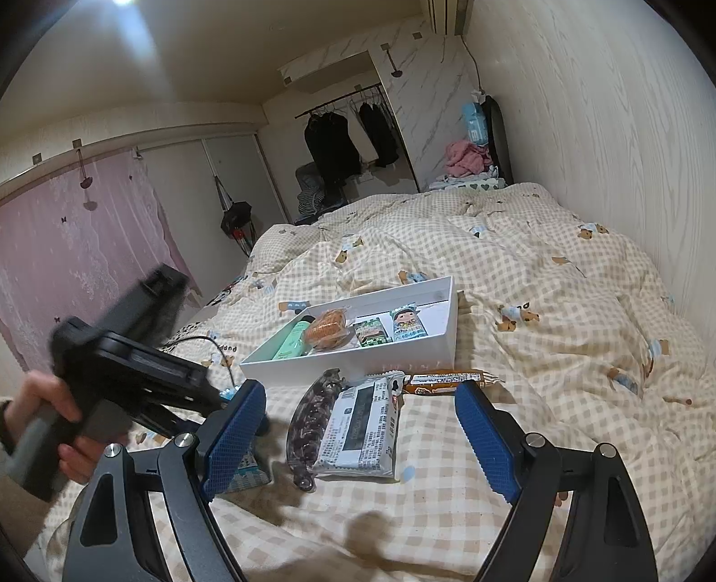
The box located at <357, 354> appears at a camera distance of 10.4 in.
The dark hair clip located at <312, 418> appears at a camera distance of 8.0 in.
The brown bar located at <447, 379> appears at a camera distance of 8.3 in.
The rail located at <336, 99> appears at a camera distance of 84.3 in.
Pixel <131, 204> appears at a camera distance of 51.0 in.
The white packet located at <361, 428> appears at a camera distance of 6.9 in.
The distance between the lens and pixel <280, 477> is 6.4 in.
